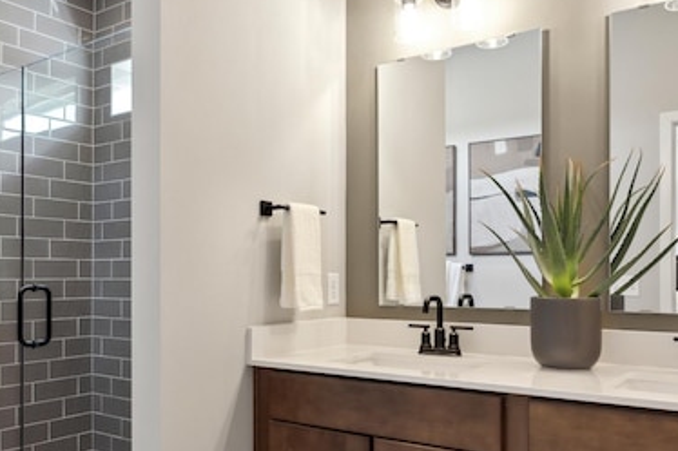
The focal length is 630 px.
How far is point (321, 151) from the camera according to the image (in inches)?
97.0

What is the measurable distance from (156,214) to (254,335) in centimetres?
54

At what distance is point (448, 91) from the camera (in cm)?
239

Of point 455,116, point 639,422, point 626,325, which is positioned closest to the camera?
point 639,422

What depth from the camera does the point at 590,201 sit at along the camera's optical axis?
2.09 metres

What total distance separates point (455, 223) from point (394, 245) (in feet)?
0.86

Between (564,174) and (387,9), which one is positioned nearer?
(564,174)

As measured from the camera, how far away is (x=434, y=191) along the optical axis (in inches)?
94.8

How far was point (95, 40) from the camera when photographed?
3.62 meters

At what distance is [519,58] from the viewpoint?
7.36 ft

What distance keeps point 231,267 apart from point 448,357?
823mm

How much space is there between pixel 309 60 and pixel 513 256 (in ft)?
3.41

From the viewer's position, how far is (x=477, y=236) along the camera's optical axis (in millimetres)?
2295

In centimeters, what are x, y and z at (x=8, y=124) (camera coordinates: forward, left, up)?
(293, 155, 47)

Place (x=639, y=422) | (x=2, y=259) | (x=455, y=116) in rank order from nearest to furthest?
1. (x=639, y=422)
2. (x=455, y=116)
3. (x=2, y=259)

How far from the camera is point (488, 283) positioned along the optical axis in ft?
7.39

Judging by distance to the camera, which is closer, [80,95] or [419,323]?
[419,323]

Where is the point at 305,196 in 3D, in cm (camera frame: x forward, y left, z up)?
(236, 13, 10)

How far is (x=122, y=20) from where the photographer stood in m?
3.51

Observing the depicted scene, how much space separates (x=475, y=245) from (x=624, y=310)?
53 cm

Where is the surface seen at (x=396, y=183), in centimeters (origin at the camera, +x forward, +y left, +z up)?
(249, -22, 16)

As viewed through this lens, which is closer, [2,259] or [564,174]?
[564,174]

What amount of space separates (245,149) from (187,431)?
914 millimetres
